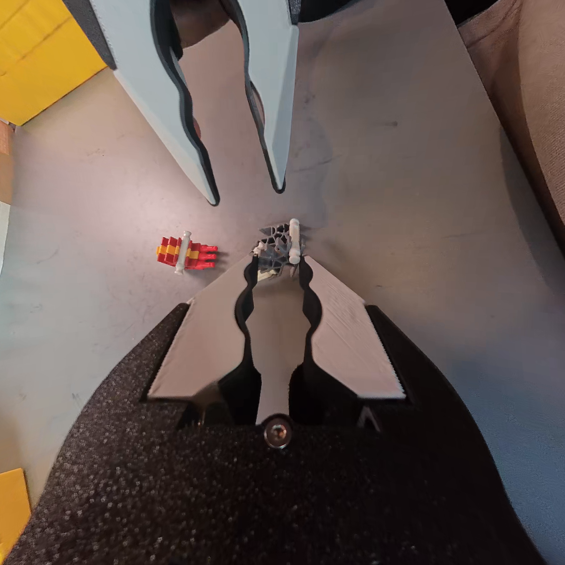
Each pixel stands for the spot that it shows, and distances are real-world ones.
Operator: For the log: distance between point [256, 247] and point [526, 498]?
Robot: I'd say 7.0 in.
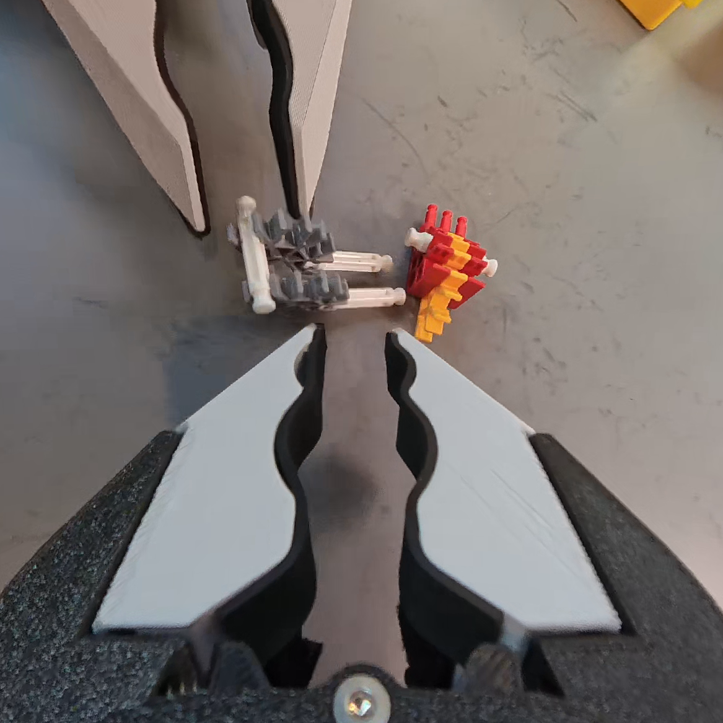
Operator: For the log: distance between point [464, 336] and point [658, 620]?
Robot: I'd say 5.0 in.
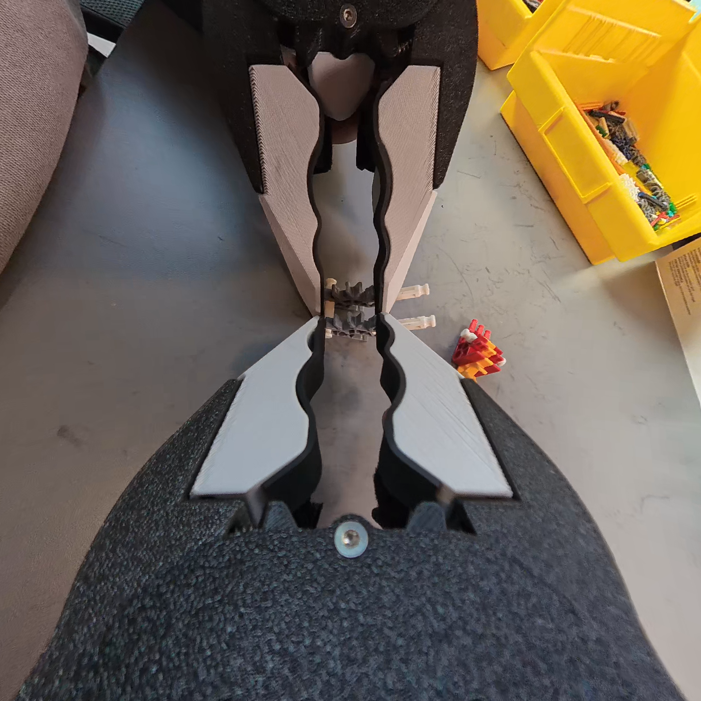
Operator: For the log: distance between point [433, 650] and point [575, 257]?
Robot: I'd say 13.5 in.
